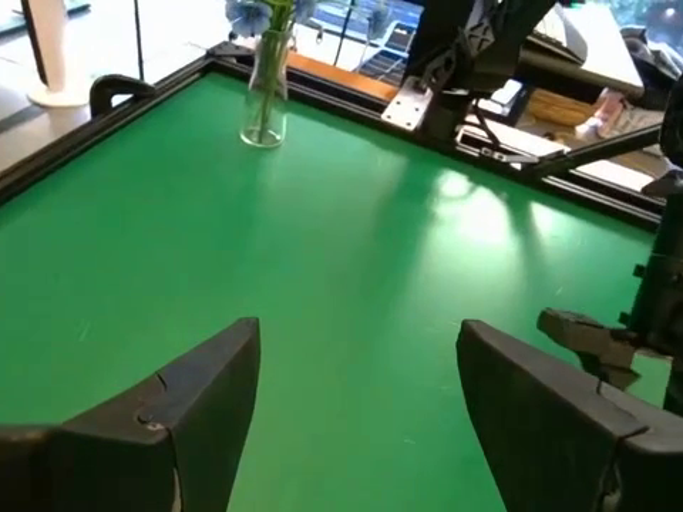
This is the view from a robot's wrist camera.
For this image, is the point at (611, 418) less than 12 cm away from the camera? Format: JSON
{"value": true}

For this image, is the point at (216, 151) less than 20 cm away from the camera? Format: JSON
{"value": false}

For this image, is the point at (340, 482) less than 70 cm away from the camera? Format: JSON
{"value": true}

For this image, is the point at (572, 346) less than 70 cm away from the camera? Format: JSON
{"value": true}

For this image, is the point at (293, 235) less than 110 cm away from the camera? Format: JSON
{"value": true}

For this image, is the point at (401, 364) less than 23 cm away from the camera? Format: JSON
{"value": false}

